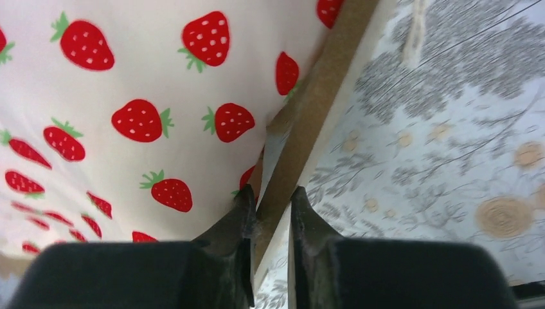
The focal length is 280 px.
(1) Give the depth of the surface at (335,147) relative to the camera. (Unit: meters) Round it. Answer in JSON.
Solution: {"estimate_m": 0.27}
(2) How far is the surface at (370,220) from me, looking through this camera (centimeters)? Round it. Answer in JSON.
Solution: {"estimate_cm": 27}
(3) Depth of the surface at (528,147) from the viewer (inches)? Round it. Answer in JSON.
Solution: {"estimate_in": 9}
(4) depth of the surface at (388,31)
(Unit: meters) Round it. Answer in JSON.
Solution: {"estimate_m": 0.23}
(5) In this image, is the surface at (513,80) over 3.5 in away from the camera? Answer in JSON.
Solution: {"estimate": true}
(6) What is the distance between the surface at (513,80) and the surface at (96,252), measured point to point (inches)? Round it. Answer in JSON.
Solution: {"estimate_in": 11}
